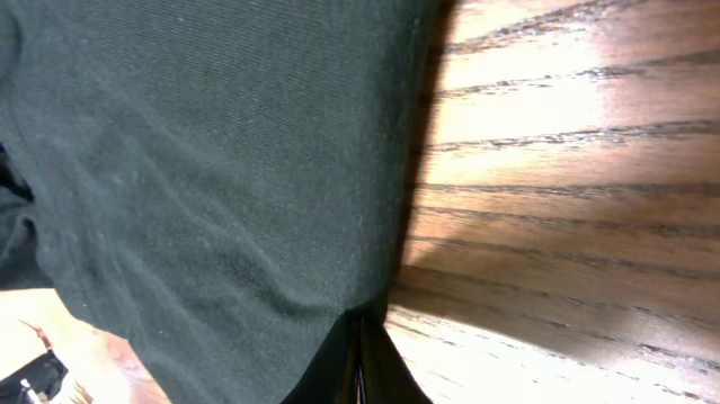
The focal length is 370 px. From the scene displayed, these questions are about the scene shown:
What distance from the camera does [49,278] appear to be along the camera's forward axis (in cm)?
31.3

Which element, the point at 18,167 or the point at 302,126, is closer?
the point at 302,126

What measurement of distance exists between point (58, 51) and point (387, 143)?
0.577ft

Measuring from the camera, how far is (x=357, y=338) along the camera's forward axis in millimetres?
85

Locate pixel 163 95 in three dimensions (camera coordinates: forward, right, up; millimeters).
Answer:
(125, -68, 37)

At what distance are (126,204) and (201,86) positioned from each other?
100 mm

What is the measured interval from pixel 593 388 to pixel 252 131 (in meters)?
0.105

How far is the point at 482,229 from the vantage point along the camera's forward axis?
0.262 feet

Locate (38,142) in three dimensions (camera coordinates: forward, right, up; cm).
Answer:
(22.5, -20.1, 3.8)

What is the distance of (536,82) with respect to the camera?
2.51 inches

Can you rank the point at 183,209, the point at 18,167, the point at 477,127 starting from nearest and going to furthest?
the point at 477,127, the point at 183,209, the point at 18,167

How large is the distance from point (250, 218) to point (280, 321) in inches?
1.52

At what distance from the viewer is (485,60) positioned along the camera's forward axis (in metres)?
0.067

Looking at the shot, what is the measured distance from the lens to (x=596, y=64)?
2.29 inches

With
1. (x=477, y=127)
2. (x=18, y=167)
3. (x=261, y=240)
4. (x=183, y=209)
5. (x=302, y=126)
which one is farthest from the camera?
(x=18, y=167)

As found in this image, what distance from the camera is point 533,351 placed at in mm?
84

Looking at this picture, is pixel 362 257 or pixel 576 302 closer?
pixel 576 302

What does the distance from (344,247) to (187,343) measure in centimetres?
13.6

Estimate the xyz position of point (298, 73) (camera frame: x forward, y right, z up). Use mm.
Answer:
(88, -15, 31)

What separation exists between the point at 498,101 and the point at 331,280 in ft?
0.216

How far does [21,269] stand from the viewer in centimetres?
30.8

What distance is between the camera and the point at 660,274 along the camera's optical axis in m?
0.064

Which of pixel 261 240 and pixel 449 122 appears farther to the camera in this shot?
pixel 261 240
